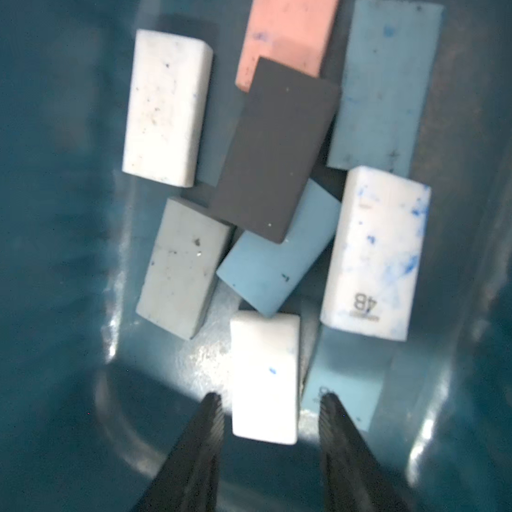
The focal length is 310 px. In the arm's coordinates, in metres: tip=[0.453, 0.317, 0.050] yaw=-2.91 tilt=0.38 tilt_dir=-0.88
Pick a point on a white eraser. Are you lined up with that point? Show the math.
White eraser: pixel (173, 60)
Where the gripper would land: (283, 377)
Error right in the image ≈ -0.036 m
Error up in the image ≈ 0.100 m
Image right, in the arm's axes = (cos(yaw), sin(yaw)) = (cos(-2.91), sin(-2.91)) = (-0.973, -0.230)
Image up, in the arm's axes = (-sin(yaw), cos(yaw)) = (0.230, -0.973)
Move = error right × image right + error up × image up = -0.036 × (-0.973, -0.230) + 0.100 × (0.230, -0.973) = (0.058, -0.089) m
New position = tip + move = (0.453, 0.317) + (0.058, -0.089) = (0.511, 0.228) m
Length of the move = √(0.058² + (-0.089)²) = 0.106 m
Lined up (within 0.02 m)? 0.106 ≥ 0.02, so no
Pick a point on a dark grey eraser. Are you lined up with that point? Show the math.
Dark grey eraser: pixel (291, 105)
Where the gripper would land: (283, 377)
Error right in the image ≈ 0.003 m
Error up in the image ≈ 0.083 m
Image right, in the arm's axes = (cos(yaw), sin(yaw)) = (cos(-2.91), sin(-2.91)) = (-0.973, -0.230)
Image up, in the arm's axes = (-sin(yaw), cos(yaw)) = (0.230, -0.973)
Move = error right × image right + error up × image up = 0.003 × (-0.973, -0.230) + 0.083 × (0.230, -0.973) = (0.016, -0.081) m
New position = tip + move = (0.453, 0.317) + (0.016, -0.081) = (0.469, 0.236) m
Length of the move = √(0.016² + (-0.081)²) = 0.083 m
Lined up (within 0.02 m)? 0.083 ≥ 0.02, so no
